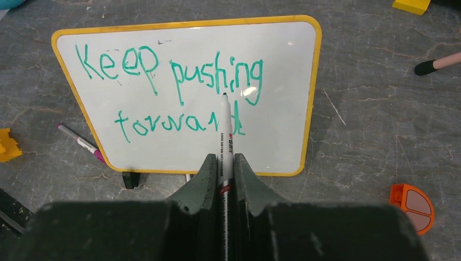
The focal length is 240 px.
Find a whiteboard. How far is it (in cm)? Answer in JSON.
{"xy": [151, 73], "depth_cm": 27.5}
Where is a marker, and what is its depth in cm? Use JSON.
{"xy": [83, 143], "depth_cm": 40.7}
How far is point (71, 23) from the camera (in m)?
0.498
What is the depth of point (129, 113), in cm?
31.2
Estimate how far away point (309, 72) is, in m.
0.255
